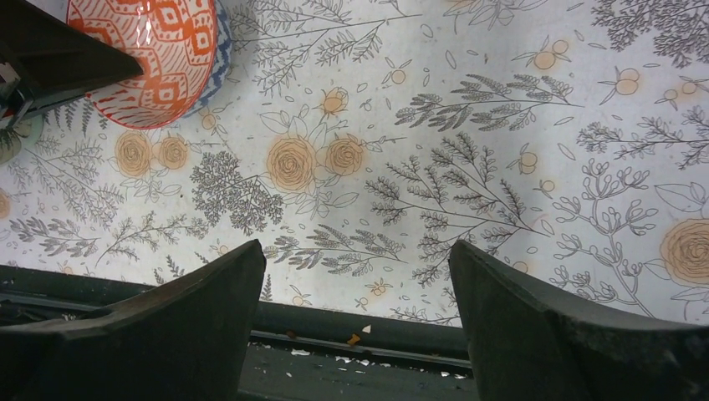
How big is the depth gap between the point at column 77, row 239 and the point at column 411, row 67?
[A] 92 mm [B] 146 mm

A

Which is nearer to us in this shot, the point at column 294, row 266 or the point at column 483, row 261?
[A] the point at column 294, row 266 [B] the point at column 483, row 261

B

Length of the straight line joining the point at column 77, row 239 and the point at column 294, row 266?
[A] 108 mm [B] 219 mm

B

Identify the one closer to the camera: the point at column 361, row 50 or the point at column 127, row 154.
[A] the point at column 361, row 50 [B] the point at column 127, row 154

A

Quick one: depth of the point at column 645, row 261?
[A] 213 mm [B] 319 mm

A

